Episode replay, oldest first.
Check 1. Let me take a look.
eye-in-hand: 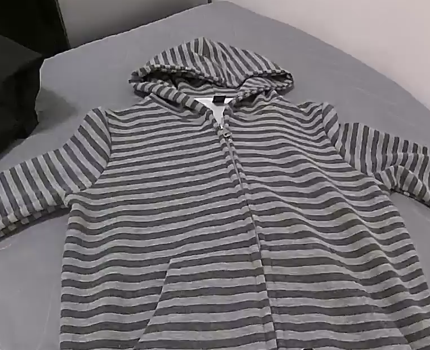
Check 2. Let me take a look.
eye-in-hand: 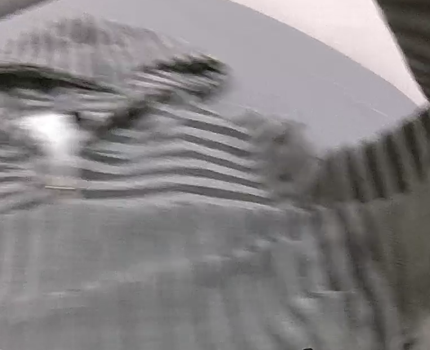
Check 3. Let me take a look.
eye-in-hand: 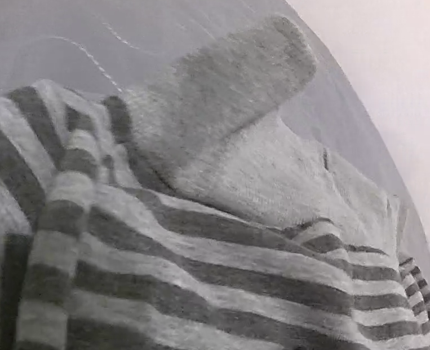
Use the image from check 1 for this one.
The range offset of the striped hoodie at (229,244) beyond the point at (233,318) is 2.4 inches.
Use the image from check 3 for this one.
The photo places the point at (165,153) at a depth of 5.8 inches.
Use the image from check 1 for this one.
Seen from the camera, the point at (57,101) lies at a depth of 24.2 inches.
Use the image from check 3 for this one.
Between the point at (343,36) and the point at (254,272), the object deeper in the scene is the point at (343,36).
